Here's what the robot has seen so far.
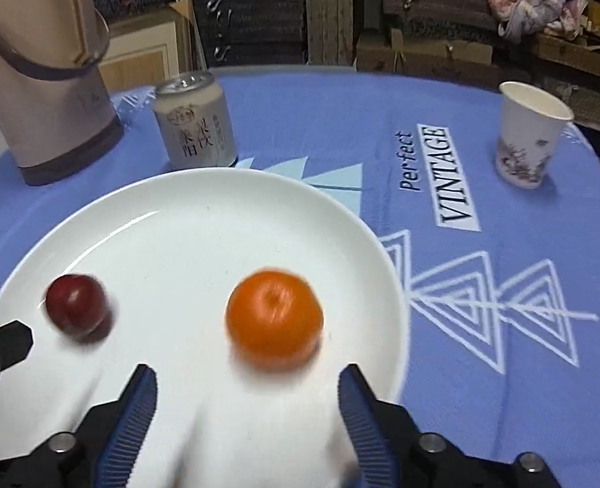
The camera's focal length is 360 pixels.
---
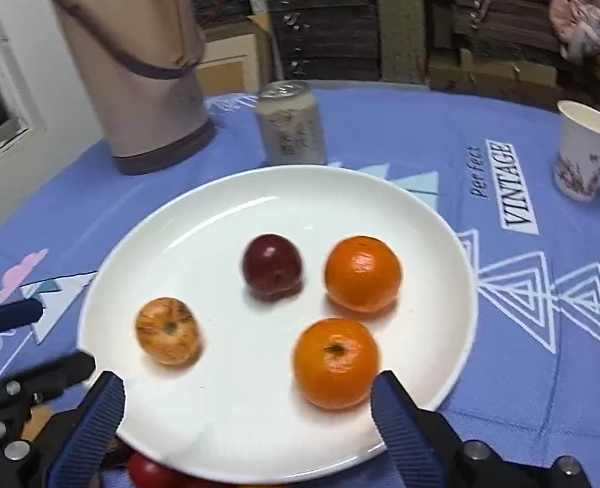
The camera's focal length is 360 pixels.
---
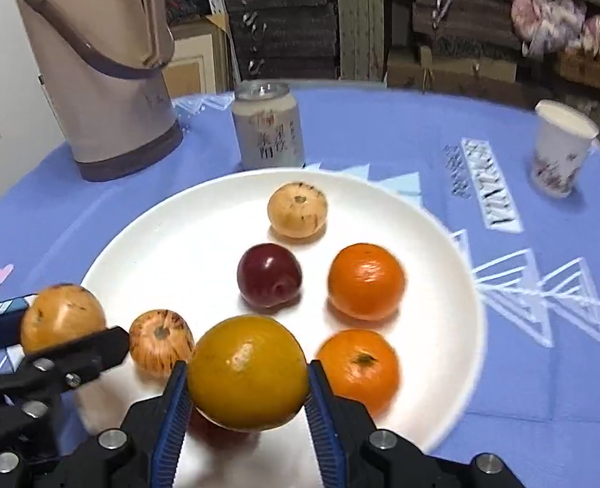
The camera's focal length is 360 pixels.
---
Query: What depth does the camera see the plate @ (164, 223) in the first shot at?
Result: 0.260 metres
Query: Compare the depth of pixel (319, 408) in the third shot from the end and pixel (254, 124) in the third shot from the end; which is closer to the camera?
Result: pixel (319, 408) in the third shot from the end
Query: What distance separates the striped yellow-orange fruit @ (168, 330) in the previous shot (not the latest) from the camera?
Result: 0.196 metres
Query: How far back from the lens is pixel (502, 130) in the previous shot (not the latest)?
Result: 0.407 metres
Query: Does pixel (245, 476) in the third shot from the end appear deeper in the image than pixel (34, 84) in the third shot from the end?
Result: no
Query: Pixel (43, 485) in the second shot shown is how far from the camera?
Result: 0.050 metres
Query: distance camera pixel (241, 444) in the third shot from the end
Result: 0.151 metres
